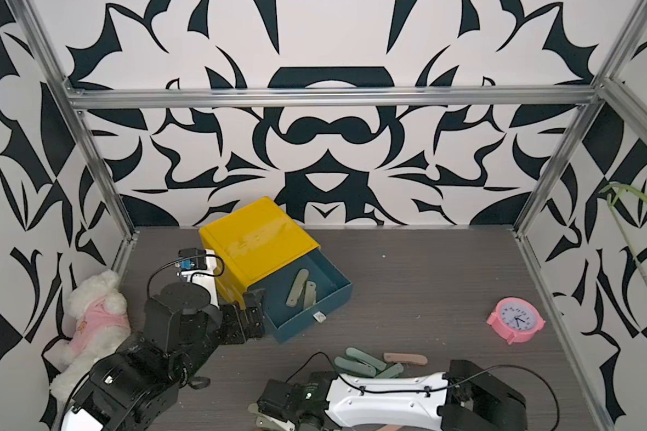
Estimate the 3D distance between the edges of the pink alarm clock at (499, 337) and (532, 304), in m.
0.120
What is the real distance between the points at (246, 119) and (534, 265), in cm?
90.4
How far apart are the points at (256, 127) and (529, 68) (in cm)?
63.2
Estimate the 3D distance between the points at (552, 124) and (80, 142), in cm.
115.2
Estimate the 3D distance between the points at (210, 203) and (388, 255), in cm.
53.3
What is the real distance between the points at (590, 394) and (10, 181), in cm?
131.2
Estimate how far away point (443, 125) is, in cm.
101.3
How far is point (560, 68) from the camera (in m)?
0.916
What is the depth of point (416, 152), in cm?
109.1
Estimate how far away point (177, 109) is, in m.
0.977
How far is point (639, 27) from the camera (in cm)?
82.0
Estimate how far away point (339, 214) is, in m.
1.238
